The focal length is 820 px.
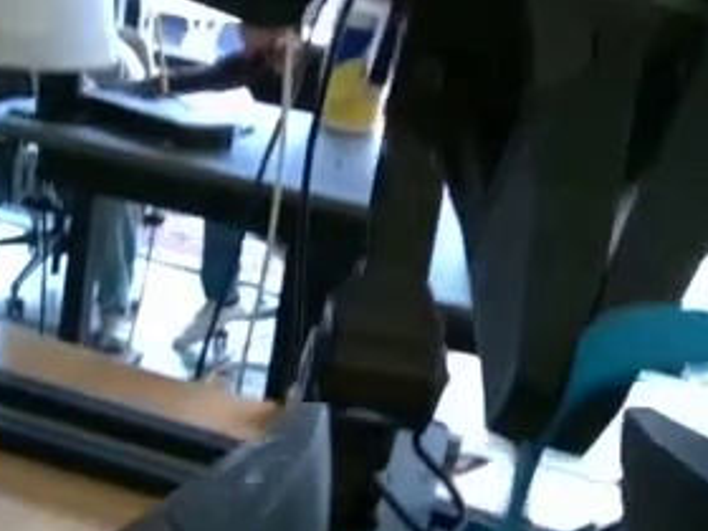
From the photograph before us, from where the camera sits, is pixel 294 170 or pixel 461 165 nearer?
pixel 461 165

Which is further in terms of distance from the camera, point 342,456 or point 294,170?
point 294,170

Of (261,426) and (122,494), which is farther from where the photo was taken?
(261,426)

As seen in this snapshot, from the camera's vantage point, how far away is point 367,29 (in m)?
1.253

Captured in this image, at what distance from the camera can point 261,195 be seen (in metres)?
0.862

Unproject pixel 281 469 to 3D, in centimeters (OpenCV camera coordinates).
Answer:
(-0.7, 2.1, 8.3)

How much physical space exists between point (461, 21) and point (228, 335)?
2550mm

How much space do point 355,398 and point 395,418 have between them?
1.29 inches

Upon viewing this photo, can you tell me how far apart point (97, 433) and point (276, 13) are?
493 millimetres

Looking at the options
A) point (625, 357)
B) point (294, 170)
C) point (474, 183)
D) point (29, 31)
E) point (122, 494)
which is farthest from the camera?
point (294, 170)

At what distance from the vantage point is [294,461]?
0.277ft

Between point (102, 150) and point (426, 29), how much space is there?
82.3 centimetres

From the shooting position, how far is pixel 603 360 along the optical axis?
0.285 feet

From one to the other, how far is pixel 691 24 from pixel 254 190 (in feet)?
2.490

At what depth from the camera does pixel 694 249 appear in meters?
0.093

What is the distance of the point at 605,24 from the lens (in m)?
0.102

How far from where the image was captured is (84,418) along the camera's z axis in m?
0.602

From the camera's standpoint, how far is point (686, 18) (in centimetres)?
12.1

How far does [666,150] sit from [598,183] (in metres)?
0.011

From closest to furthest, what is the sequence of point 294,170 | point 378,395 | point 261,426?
point 378,395 → point 261,426 → point 294,170

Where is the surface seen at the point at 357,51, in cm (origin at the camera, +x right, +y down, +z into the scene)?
(0.7, -32.5, 126.4)

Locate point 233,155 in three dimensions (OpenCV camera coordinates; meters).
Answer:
(-0.135, -0.123, 0.935)

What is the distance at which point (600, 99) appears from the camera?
0.098m
